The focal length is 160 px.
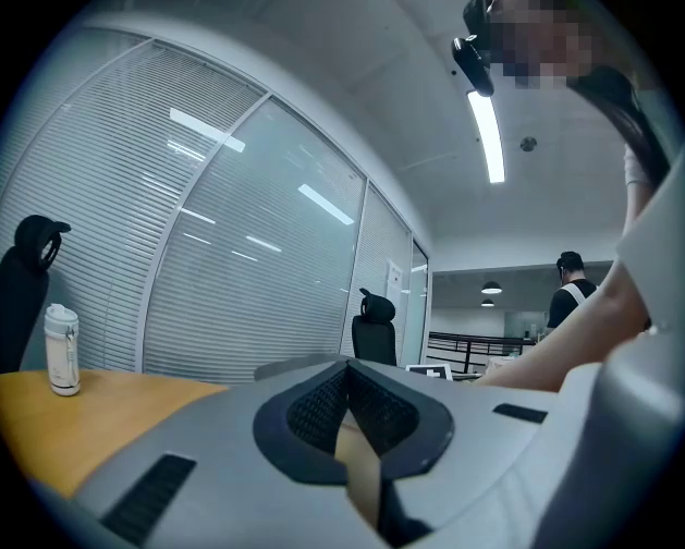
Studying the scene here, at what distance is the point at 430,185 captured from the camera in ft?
8.141

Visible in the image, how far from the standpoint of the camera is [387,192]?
1708mm

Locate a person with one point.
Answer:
(567, 289)

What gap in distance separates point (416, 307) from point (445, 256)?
1236mm

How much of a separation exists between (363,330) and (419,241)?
6.875ft

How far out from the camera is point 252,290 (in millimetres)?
701

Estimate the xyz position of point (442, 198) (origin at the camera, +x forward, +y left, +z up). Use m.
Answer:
(2.665, -1.888, 1.434)

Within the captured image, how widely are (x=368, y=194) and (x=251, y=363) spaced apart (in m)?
1.571

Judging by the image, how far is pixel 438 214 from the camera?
292.2 centimetres

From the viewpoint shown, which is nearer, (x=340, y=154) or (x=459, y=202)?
(x=340, y=154)

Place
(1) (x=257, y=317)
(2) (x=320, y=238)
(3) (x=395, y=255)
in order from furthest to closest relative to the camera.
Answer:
(3) (x=395, y=255)
(2) (x=320, y=238)
(1) (x=257, y=317)

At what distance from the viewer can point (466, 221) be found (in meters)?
2.528

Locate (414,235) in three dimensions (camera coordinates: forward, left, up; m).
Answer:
(2.194, -1.020, 0.551)

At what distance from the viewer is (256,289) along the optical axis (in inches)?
28.12

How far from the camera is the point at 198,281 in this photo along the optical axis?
1.764 feet

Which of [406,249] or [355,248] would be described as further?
[406,249]

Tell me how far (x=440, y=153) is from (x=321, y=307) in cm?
276.1

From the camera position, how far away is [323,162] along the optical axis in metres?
1.065
